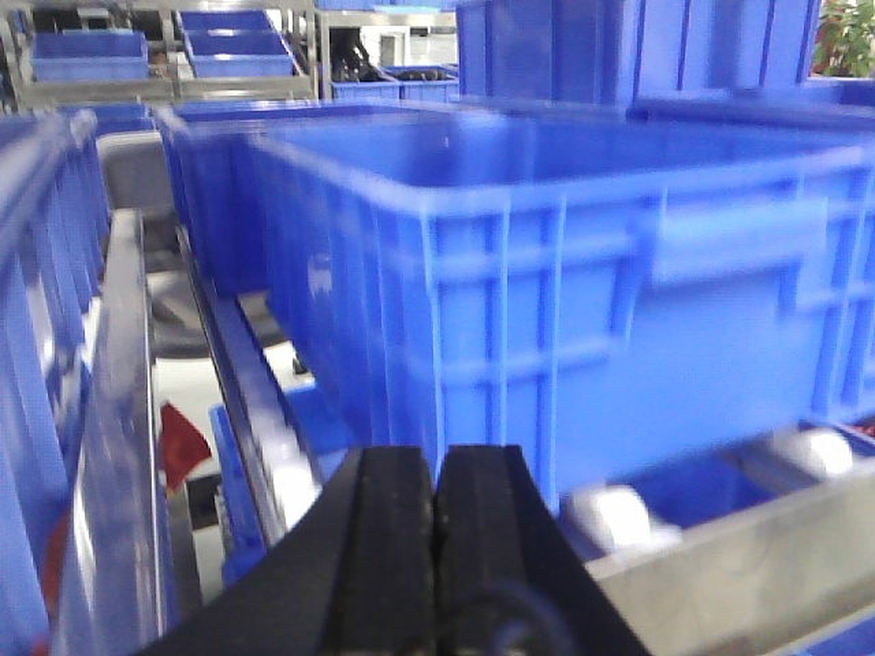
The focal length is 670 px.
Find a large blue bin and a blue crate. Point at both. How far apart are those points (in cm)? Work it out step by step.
Large blue bin: pixel (584, 51), depth ~ 83.5 cm
Blue crate: pixel (554, 287), depth ~ 28.7 cm
Offset across the image ~ 33.2 cm
Depth offset = 83.5 - 28.7 = 54.8 cm
Total distance = sqrt(offset across the image**2 + depth offset**2) = sqrt(33.2**2 + 54.8**2) = 64.1 cm
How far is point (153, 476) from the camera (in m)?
0.354
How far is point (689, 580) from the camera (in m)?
0.281
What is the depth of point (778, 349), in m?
0.362
